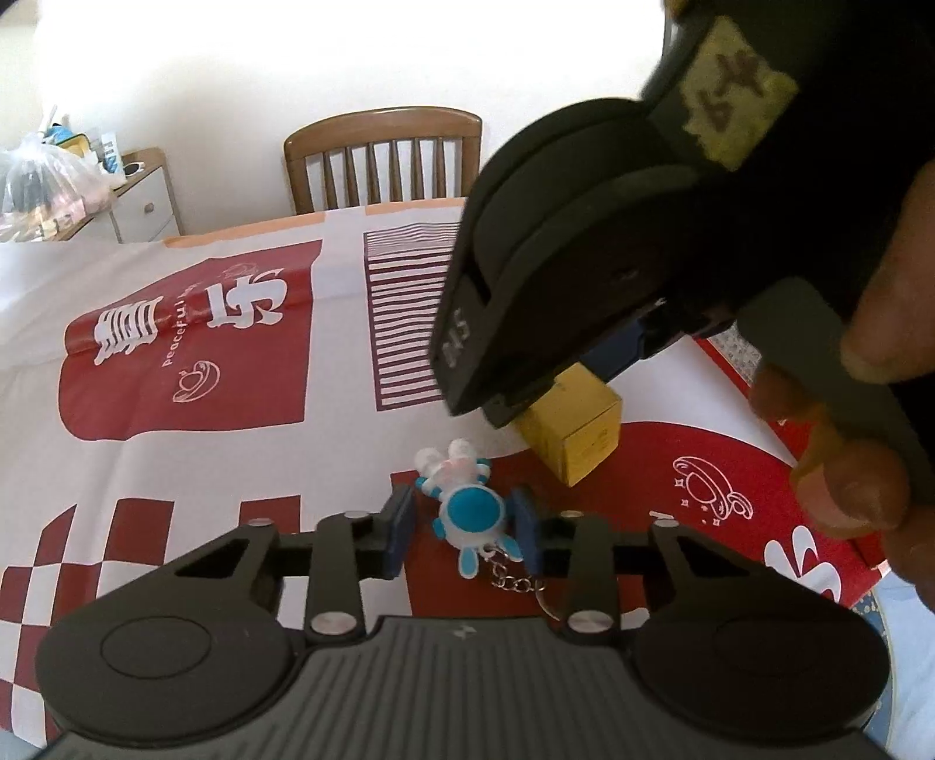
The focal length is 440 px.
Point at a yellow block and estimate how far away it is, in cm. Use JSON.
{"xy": [572, 425], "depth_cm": 14.9}
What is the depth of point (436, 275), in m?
0.285
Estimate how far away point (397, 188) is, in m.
0.989
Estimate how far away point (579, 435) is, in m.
0.150
